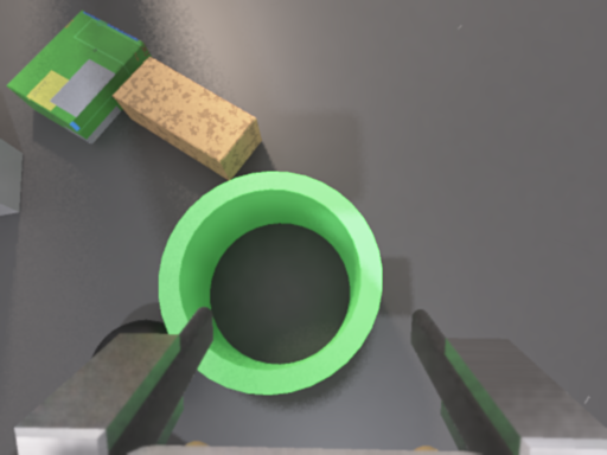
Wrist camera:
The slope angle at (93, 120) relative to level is 90°.
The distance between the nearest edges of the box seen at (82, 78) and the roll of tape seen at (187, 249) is 4 inches.
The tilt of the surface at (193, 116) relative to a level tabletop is 0°.
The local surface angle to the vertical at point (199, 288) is 0°.
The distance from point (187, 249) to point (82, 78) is 5 inches.
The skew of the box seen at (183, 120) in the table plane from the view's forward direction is 51°.
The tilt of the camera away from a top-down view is 18°.
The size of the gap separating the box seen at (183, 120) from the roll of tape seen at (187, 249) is 1 inch.
